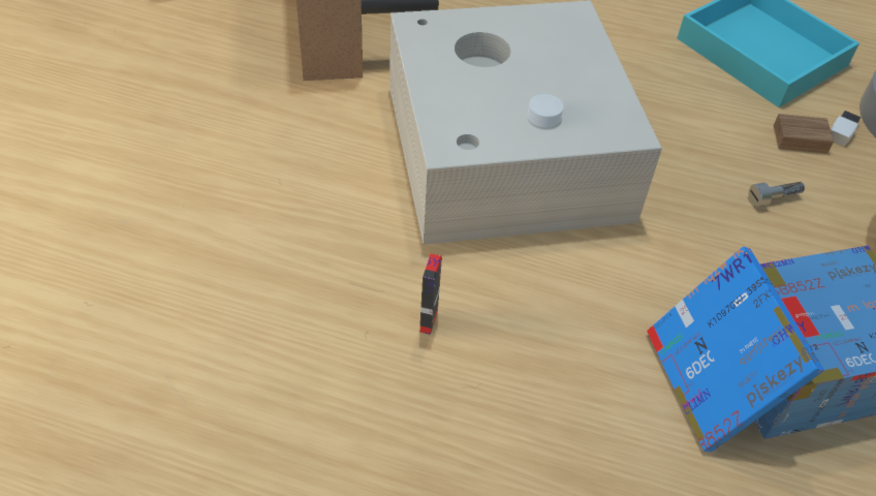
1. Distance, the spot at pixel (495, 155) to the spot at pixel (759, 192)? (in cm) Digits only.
18.6
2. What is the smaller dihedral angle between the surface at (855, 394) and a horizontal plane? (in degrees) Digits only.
90
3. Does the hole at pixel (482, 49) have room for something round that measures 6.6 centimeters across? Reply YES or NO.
NO
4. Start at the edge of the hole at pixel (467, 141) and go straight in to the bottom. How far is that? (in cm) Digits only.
0.6
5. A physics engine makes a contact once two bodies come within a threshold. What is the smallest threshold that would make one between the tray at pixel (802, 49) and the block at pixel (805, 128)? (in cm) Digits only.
2.1
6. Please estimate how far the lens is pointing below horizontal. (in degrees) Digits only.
49
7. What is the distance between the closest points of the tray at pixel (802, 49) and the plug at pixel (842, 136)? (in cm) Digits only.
3.3
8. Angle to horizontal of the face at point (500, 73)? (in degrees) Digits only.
0
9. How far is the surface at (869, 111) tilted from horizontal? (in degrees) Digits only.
90
